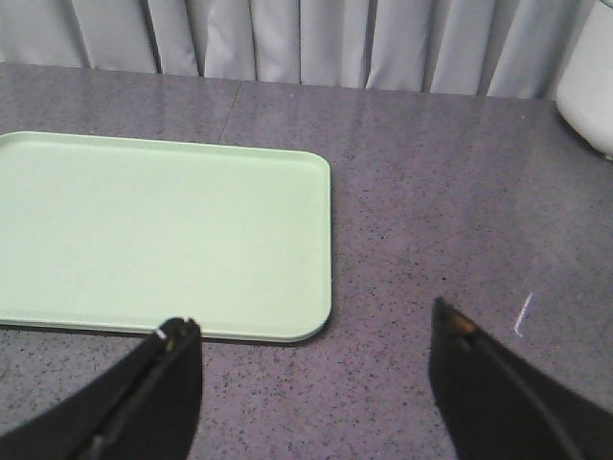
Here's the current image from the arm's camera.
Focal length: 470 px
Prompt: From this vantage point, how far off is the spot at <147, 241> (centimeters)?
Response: around 41.9 centimeters

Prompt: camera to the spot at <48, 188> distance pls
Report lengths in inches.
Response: around 18.6 inches

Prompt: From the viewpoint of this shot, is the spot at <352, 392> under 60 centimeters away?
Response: yes

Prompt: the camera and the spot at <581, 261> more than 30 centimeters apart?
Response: yes

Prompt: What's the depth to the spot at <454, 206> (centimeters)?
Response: around 49.2 centimeters

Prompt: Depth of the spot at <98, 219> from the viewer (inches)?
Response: around 17.3 inches

